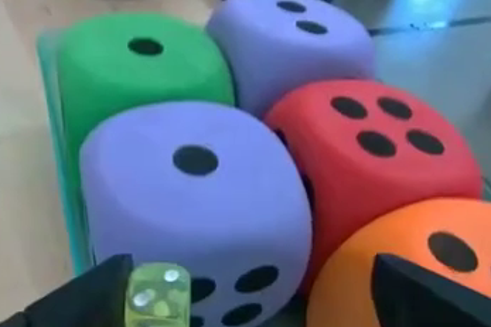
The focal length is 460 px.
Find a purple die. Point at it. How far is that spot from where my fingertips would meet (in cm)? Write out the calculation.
Where the fingertips would meet: at (253, 274), depth ≈ 10.9 cm
Purple die: at (197, 204), depth ≈ 15.7 cm
Ahead = object depth − fingertip depth = 15.7 − 10.9 = 4.8 cm
Right of the fingertips ≈ -1.4 cm
Down from the fingertips ≈ -1.6 cm
Straight-line distance = √(ahead² + right² + down²) = √(4.8² + (-1.4)² + (-1.6)²) = 5.2 cm
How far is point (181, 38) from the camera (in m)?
0.236
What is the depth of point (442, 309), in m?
0.079
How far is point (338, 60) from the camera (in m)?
0.231
